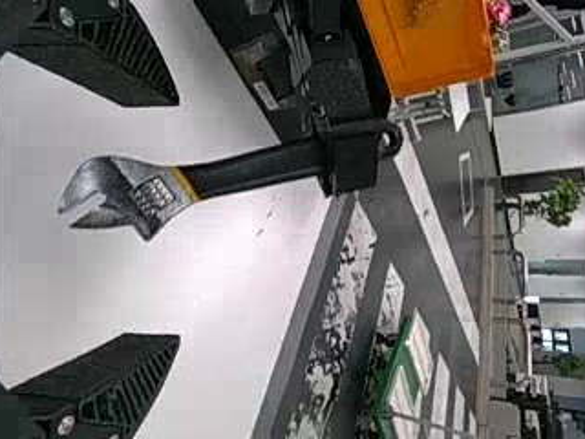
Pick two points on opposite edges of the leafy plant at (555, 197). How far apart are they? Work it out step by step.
Real span ≈ 86.2 cm
Endpoints: (545, 218), (565, 179)
Apparent span = √((565 − 545)² + (218 − 179)²) = 44 px
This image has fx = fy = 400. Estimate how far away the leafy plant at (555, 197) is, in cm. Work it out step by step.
Depth = focal length × real span / apparent span = 400 × 86.2 / 44 = 783.6 cm
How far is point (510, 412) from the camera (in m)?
5.940
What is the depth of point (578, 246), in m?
10.535
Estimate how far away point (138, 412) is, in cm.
16.5
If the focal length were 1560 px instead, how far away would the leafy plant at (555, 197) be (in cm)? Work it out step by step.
Depth = focal length × real span / apparent span = 1560 × 86.2 / 44 = 3056.2 cm
